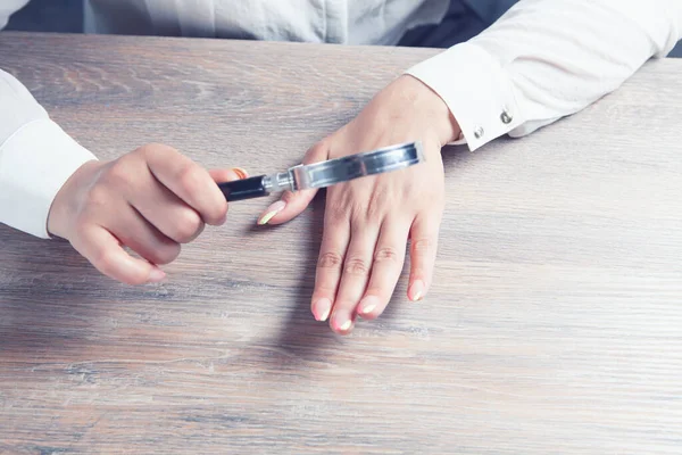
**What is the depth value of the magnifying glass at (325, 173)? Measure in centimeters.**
Along the camera's viewing axis, the magnifying glass at (325, 173) is 54.3 cm out.

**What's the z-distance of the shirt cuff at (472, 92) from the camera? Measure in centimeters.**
The estimated depth of the shirt cuff at (472, 92) from the camera is 76.1 cm.

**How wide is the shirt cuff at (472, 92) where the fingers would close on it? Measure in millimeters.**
From the image, the width of the shirt cuff at (472, 92) is estimated at 54 mm.

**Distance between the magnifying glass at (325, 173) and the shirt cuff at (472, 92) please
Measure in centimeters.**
A string stretched from the magnifying glass at (325, 173) to the shirt cuff at (472, 92) would measure 25.7 cm.

